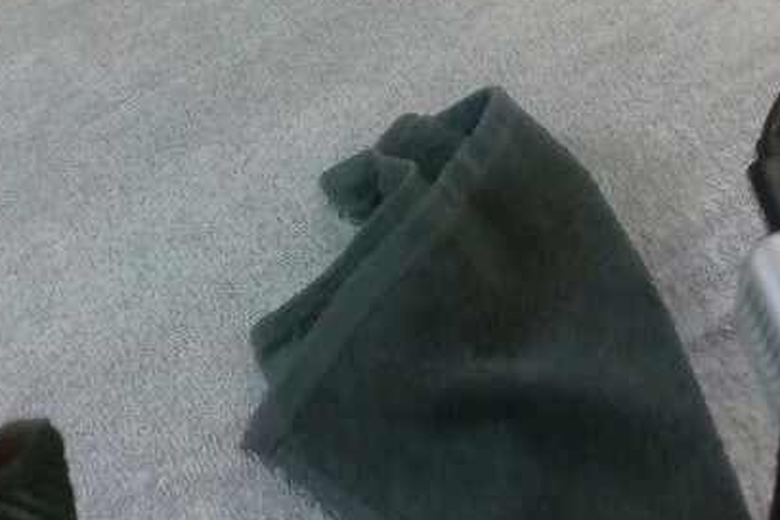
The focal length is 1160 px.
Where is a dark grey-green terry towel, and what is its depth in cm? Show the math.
Location: (484, 398)
Endpoints: (315, 496), (679, 344)
Span in the image = √((679 - 315)² + (496 - 344)²) = 394 px
Actual span ≈ 14.1 cm
Distance = focal length × actual span / span in the image = 1160 × 14.1 / 394 = 41.5 cm
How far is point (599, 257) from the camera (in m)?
0.44
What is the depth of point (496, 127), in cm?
45.8
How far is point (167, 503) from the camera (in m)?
0.40
